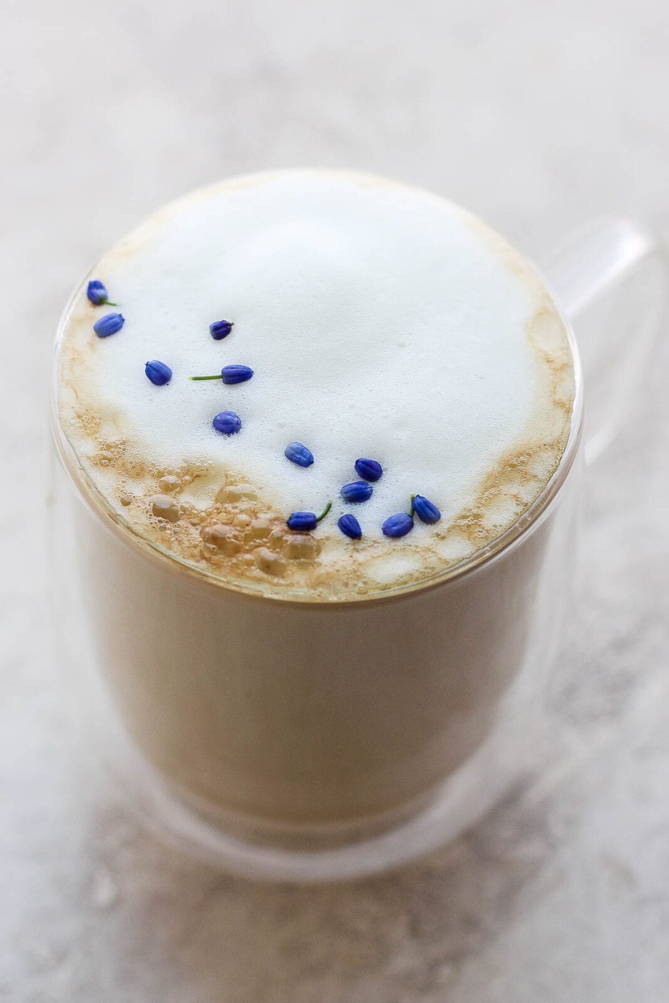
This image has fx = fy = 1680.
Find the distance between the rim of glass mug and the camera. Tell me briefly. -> About 24.8 centimetres.
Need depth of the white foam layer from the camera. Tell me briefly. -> 26.7 centimetres from the camera.
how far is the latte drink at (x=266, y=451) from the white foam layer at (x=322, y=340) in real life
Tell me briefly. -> ~2.1 centimetres
